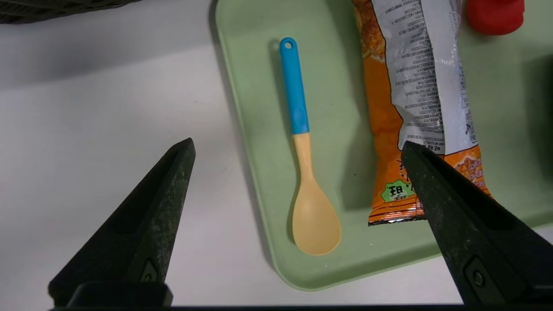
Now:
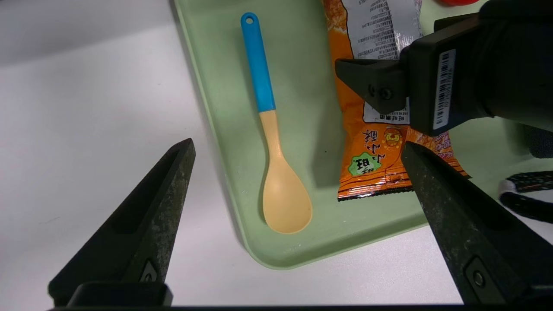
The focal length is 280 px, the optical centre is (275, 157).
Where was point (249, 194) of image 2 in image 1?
[279, 214]
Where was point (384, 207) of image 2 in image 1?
[411, 232]
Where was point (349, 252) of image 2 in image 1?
[375, 276]
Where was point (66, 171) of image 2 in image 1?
[102, 183]
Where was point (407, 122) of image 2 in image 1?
[443, 153]
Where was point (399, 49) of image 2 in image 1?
[438, 81]
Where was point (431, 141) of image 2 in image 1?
[465, 171]
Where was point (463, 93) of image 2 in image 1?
moved
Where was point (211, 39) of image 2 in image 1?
[249, 61]
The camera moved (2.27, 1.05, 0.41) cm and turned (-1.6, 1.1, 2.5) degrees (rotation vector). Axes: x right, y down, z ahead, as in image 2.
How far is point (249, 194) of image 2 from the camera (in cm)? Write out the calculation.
Match in image 1: (279, 214)
Lens distortion: small
Without the rotation = (279, 214) rotated by (1.6, -1.1, -2.5) degrees = (276, 206)
Parallax in x = 276 - 249 = 27 px
Pixels from centre = 276 - 275 = 1 px
Depth = (focal length * move right - pixels from centre * move ahead) / parallax = (280 * 2.27 - 1 * 0.41) / 27 = (635.6 - 0.41) / 27 = 635.19 / 27 = 23.5 cm
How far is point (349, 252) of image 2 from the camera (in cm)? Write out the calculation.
Match in image 1: (375, 276)
Lens distortion: small
Without the rotation = (375, 276) rotated by (1.6, -1.1, -2.5) degrees = (373, 262)
Parallax in x = 373 - 349 = 24 px
Pixels from centre = 373 - 275 = 98 px
Depth = (focal length * move right - pixels from centre * move ahead) / parallax = (280 * 2.27 - 98 * 0.41) / 24 = (635.6 - 40.18) / 24 = 595.42 / 24 = 24.8 cm
